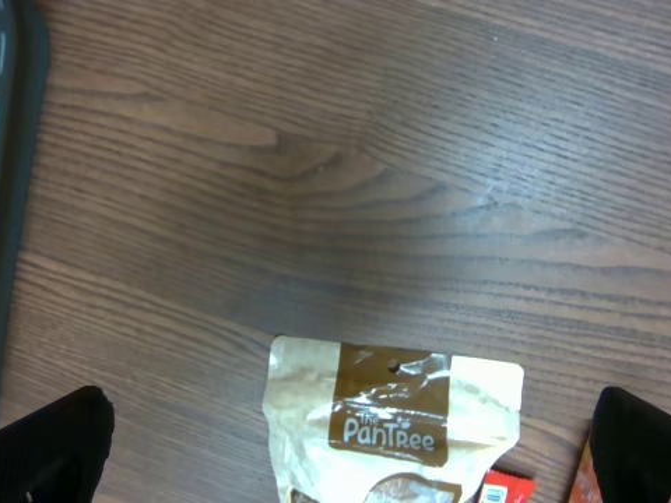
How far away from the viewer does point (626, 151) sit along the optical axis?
24.7 cm

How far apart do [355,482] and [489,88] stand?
0.24 metres

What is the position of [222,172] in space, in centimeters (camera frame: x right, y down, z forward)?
(-6.8, -4.8, 27.7)

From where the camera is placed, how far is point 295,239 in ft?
0.92

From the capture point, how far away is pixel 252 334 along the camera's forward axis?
0.29 meters

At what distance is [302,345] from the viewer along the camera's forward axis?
289 mm

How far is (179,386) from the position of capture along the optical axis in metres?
0.31

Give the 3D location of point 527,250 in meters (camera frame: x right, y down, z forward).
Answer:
(0.113, 0.000, 0.263)

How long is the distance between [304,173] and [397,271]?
81 millimetres

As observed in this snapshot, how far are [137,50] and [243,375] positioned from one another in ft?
0.69

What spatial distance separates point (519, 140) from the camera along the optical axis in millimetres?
253

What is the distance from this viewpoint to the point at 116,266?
0.30 meters

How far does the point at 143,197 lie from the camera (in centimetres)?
28.6

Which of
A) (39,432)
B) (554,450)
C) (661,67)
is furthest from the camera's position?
(554,450)

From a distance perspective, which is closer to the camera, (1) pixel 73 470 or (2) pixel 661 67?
(1) pixel 73 470

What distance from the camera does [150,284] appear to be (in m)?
0.30

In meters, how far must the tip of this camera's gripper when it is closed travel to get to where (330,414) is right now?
0.19

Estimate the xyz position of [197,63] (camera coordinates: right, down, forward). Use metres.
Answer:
(-0.081, -0.110, 0.267)

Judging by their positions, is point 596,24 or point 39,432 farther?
point 596,24

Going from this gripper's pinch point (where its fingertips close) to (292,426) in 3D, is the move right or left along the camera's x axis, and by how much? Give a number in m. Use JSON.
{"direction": "left", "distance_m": 0.027}

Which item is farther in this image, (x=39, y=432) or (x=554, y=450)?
(x=554, y=450)

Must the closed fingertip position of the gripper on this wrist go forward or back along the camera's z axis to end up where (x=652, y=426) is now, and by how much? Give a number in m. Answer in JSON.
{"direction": "back", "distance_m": 0.022}

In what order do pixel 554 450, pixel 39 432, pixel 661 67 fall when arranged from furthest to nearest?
pixel 554 450 > pixel 661 67 > pixel 39 432

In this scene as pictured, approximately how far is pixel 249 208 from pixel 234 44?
9.5cm

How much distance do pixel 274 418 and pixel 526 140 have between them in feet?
0.73

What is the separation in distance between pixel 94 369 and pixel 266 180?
7.09 inches

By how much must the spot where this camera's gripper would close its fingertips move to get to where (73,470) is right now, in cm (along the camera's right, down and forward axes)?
(-5.0, 0.7, -1.0)
